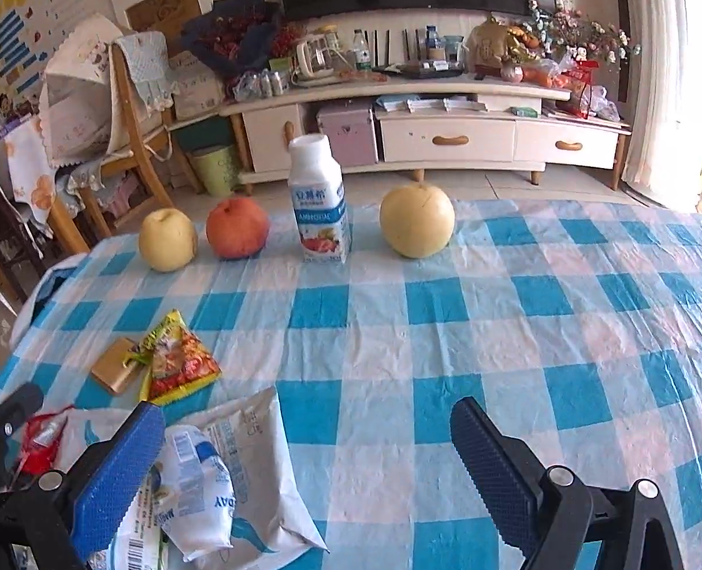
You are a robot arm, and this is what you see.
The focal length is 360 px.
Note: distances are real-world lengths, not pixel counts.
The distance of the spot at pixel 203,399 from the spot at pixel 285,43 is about 1.54m.
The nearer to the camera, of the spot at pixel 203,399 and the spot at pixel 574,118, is the spot at pixel 203,399.
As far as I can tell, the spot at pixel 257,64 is 1.27m from the camera.
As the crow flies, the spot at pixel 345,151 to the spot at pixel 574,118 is 1.01m.
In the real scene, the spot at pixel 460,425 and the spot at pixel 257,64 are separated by 1.59m, point to point.
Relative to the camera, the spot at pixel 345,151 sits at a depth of 1.36m.
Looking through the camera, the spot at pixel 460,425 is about 0.10m away.
